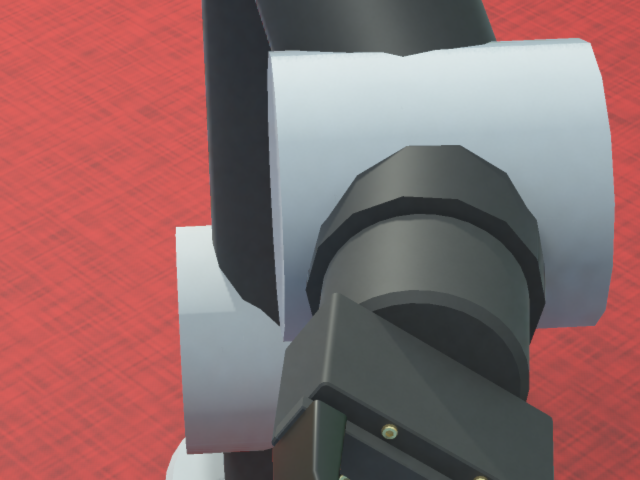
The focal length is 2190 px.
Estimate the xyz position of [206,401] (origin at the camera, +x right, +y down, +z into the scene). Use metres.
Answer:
(-0.052, 0.074, 0.998)

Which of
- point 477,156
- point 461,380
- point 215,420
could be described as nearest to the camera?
point 461,380

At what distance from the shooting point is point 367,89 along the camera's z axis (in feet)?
2.54

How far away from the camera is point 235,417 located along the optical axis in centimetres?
100.4

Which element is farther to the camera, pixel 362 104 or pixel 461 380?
pixel 362 104

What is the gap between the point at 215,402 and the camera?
99.8 centimetres

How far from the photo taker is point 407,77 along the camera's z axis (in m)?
0.78

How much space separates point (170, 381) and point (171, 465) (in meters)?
0.11

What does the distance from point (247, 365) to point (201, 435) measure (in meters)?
0.04

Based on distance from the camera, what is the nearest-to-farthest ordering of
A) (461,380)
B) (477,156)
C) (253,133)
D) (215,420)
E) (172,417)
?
(461,380)
(477,156)
(253,133)
(215,420)
(172,417)

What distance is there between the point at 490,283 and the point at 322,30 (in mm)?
141

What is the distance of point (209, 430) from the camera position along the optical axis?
1010 mm

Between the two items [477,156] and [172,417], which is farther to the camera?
[172,417]

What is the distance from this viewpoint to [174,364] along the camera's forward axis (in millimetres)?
1226

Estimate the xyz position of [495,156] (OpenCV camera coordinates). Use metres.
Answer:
(0.061, -0.029, 0.766)

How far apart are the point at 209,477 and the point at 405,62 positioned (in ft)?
1.21

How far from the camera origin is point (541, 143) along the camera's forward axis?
0.77 metres

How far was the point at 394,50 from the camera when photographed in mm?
795

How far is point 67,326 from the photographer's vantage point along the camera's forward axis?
1.25m

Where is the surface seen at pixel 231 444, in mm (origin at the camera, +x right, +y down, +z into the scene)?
(-41, 96, 1022)

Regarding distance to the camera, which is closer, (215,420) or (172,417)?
(215,420)

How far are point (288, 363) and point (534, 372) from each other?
53.4 centimetres

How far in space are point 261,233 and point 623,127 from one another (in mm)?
505
